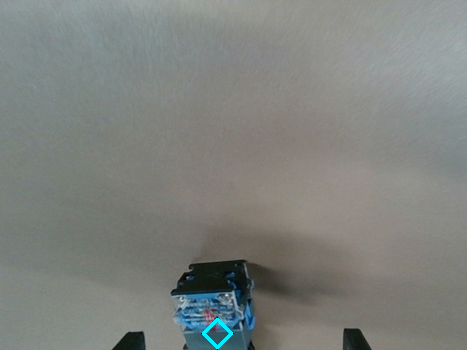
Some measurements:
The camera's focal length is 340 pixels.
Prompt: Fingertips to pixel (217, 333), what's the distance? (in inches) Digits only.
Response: 0.7

